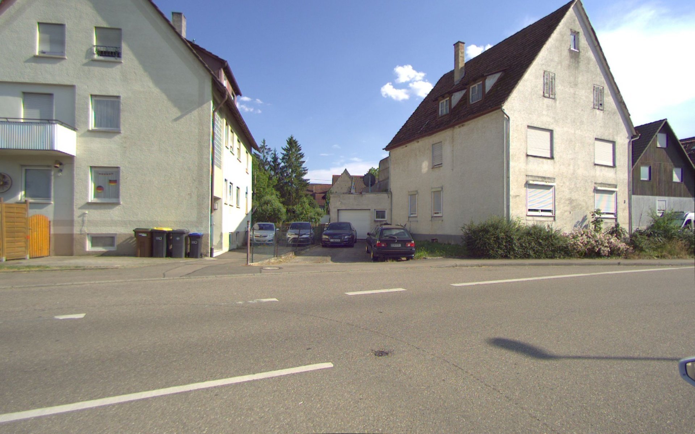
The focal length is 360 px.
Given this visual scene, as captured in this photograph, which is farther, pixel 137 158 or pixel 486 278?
pixel 137 158

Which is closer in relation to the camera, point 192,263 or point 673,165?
point 192,263

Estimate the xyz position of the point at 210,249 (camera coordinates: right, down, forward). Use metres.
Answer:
(-5.64, 1.14, 14.37)

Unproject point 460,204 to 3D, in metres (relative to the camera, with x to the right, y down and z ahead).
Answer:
(5.84, -0.79, 18.90)

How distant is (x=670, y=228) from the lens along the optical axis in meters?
17.9

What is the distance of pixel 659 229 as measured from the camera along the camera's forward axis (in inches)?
729

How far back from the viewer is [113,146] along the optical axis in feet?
45.6

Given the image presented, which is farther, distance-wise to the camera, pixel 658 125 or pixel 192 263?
pixel 658 125

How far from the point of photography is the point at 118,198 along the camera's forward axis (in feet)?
45.5

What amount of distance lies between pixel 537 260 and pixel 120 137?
658 inches

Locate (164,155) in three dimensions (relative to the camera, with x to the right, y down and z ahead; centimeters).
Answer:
(-738, -245, 1413)

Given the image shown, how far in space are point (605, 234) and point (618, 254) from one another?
107cm

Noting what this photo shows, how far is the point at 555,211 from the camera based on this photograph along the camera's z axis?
18056mm

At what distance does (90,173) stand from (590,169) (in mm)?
23811

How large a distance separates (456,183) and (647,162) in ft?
74.3

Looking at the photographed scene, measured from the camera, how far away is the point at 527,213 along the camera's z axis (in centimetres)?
1724

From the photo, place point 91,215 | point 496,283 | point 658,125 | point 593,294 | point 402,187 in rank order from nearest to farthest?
point 593,294 < point 496,283 < point 91,215 < point 402,187 < point 658,125

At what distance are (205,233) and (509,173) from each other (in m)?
13.8

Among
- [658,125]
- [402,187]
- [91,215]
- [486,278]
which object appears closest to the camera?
[486,278]

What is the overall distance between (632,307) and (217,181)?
1544 centimetres

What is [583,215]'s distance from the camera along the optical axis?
18999 millimetres

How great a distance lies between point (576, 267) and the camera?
39.4 feet

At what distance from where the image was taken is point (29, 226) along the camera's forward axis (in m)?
12.7
